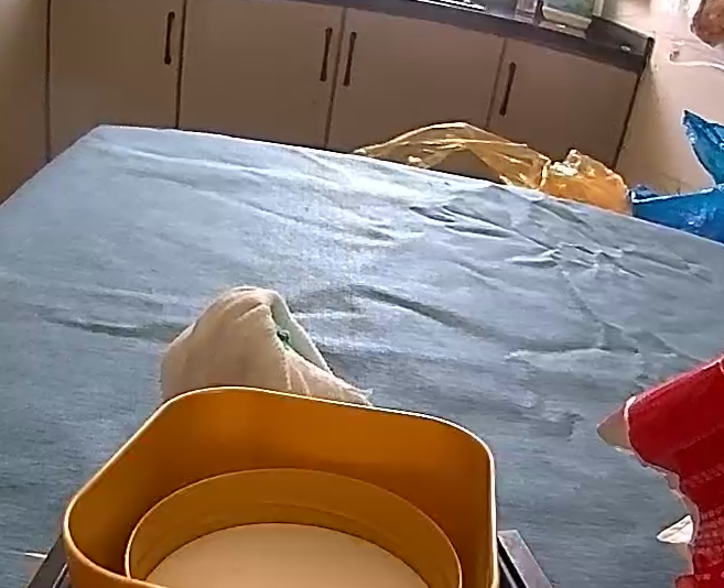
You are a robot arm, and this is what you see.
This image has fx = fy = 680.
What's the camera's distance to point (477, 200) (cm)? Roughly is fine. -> Around 49 cm
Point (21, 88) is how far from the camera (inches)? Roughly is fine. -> Around 55 in
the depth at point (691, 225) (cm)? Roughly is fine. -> Around 78 cm
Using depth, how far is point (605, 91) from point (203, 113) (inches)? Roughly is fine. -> Around 38 in
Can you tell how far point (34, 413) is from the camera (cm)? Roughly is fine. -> Around 22 cm
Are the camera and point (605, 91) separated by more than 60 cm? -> Yes
